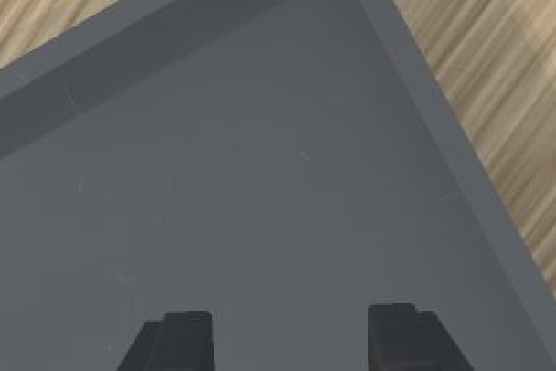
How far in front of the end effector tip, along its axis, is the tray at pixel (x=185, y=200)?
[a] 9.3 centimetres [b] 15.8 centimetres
[a] 9.3 centimetres
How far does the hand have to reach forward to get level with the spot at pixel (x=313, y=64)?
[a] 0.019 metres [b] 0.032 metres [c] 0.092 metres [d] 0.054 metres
[c] 0.092 metres
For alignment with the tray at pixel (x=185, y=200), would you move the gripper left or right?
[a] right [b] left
[b] left
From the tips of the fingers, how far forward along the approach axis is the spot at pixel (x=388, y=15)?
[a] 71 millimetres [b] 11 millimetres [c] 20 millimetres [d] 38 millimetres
[a] 71 millimetres
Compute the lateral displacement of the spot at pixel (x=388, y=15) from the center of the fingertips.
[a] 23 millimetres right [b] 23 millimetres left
[a] 23 millimetres right
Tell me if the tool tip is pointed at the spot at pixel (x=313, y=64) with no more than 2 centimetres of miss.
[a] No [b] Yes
[a] No
